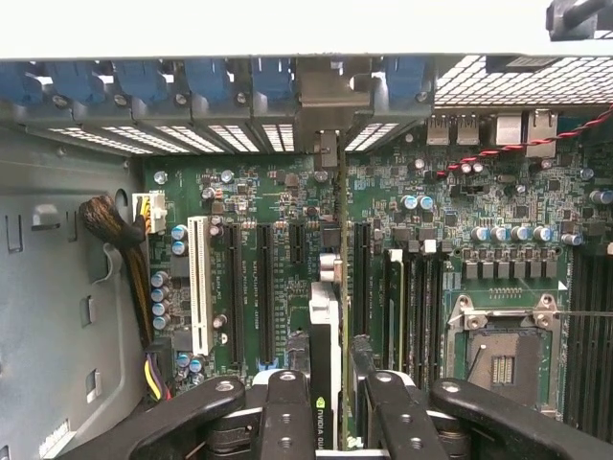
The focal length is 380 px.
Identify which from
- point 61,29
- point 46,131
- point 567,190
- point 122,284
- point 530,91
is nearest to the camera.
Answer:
point 61,29

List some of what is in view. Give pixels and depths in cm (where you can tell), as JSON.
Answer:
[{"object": "graphics card", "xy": [326, 297]}, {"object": "grey metal bracket", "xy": [326, 105], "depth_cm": 12.7}, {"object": "blue clips", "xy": [206, 81], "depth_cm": 11.6}, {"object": "empty processor socket", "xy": [503, 350], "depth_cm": 24.9}, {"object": "green motherboard", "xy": [277, 193], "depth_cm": 24.0}]

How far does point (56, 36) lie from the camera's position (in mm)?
86

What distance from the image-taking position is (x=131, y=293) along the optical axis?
0.23 meters

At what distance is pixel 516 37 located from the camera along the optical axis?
0.09 meters

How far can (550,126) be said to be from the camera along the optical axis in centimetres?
20.9

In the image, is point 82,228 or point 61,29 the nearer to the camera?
point 61,29

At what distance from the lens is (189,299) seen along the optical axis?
0.24m

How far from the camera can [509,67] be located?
108 mm

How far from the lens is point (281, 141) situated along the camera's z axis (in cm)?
18.4

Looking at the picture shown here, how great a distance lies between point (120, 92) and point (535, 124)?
0.685 ft

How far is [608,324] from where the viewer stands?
24.9cm

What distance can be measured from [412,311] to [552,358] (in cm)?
10.2

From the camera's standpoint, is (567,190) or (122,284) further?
(567,190)

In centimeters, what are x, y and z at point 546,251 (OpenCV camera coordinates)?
(15.7, 1.1, 24.4)

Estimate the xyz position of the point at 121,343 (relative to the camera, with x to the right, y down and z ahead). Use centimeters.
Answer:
(-10.8, 6.4, 22.0)

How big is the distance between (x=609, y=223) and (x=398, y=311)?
15.3 centimetres

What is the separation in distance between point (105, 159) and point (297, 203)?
0.11 m
